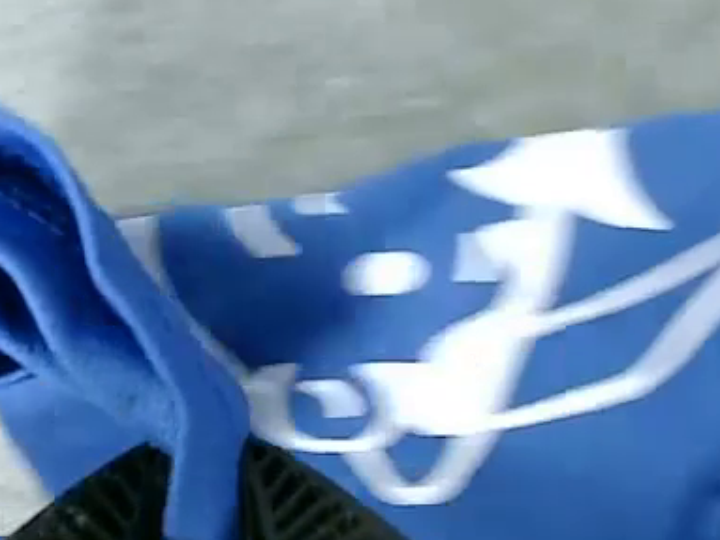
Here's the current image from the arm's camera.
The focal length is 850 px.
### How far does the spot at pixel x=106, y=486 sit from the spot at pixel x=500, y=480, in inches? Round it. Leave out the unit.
3

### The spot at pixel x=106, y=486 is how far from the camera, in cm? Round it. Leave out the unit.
11

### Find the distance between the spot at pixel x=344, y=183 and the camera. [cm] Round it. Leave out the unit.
17

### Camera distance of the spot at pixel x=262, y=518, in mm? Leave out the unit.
108

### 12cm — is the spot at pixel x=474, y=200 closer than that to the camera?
No

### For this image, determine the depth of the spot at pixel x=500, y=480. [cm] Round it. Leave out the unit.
17

